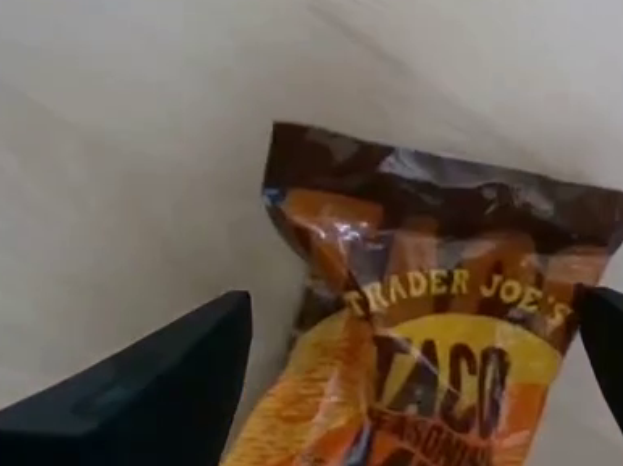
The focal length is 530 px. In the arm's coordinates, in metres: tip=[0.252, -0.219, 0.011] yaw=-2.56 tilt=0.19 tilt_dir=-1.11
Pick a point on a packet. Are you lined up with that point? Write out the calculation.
Packet: at (451, 245)
Spot straight below the gripper: (412, 315)
Offset right in the picture ≈ 0.005 m
Offset up in the picture ≈ 0.016 m
Picture right, in the arm's axes = (cos(yaw), sin(yaw)) = (cos(-2.56), sin(-2.56)) = (-0.836, -0.549)
Picture up, in the arm's axes = (-sin(yaw), cos(yaw)) = (0.549, -0.836)
Move = offset right × picture right + offset up × picture up = 0.005 × (-0.836, -0.549) + 0.016 × (0.549, -0.836) = (0.005, -0.016) m
Target = tip + move = (0.252, -0.219) + (0.005, -0.016) = (0.257, -0.235) m
Length of the move = √(0.005² + (-0.016)²) = 0.017 m
Lined up (within 0.02 m)? 0.017 < 0.02, so yes
